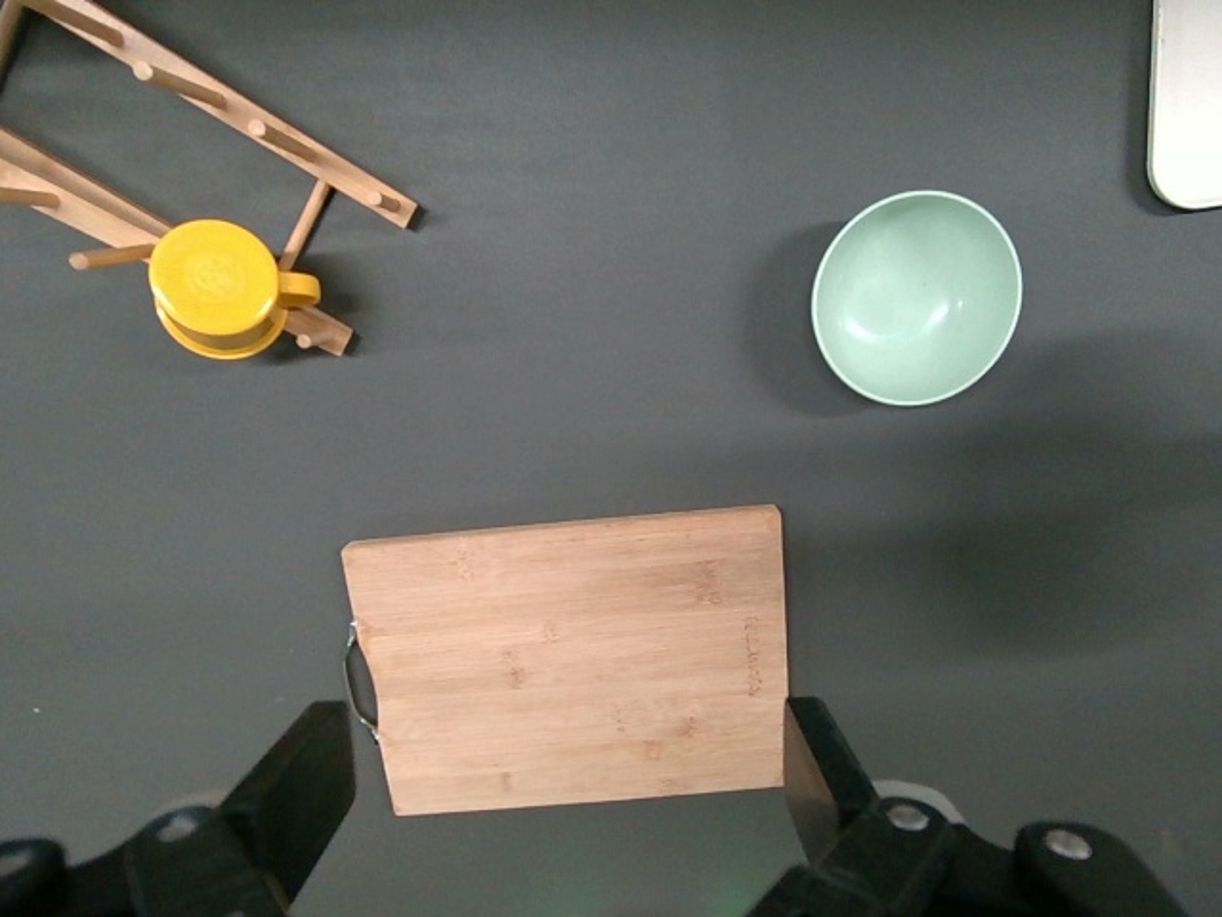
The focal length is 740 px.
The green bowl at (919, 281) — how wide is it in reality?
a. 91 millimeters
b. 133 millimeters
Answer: b.
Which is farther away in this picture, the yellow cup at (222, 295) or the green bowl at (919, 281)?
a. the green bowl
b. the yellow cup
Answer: a.
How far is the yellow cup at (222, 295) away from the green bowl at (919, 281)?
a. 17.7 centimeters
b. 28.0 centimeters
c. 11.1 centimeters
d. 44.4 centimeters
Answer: d.
